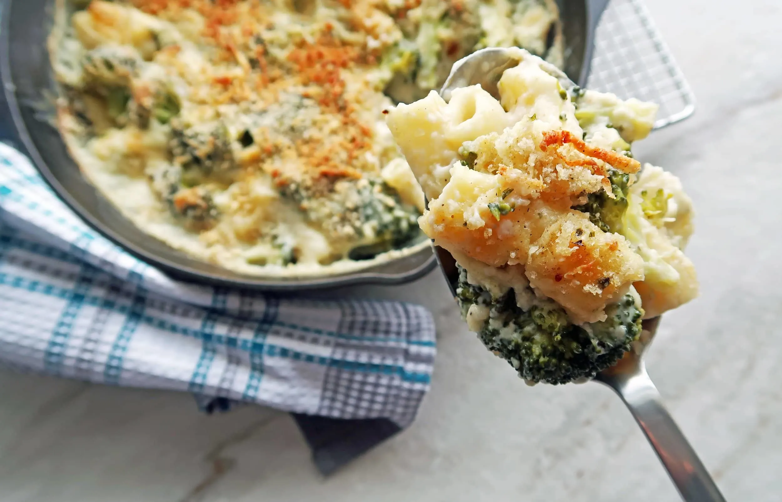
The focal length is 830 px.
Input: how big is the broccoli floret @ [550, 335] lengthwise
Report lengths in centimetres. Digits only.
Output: 4.1
